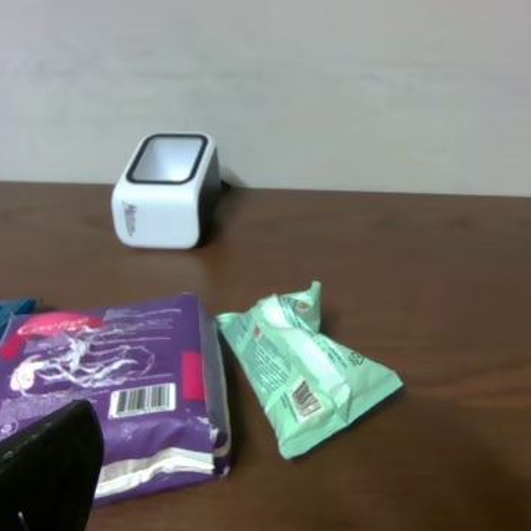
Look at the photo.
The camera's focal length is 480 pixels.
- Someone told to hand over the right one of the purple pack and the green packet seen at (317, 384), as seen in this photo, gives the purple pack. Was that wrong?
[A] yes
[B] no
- [A] yes
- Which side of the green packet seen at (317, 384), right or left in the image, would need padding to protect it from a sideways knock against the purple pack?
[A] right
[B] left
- [B] left
